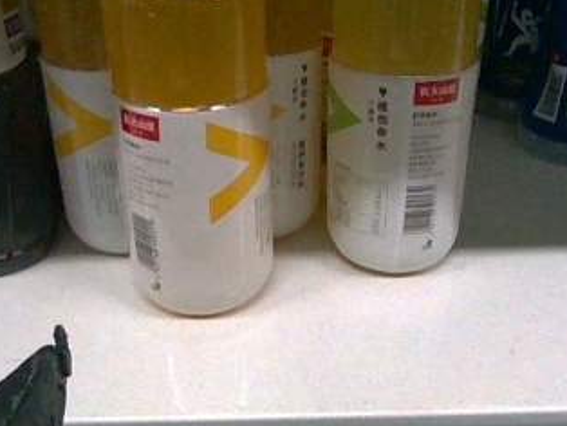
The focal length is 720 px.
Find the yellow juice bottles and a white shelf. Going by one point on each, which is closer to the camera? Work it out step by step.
Yellow juice bottles: at (188, 92), depth ≈ 26.8 cm
White shelf: at (549, 320), depth ≈ 31.9 cm
Compare the depths: 26.8 < 31.9
Closer: yellow juice bottles
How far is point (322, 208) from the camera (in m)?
0.390
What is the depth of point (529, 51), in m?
0.512
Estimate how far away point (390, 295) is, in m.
0.333
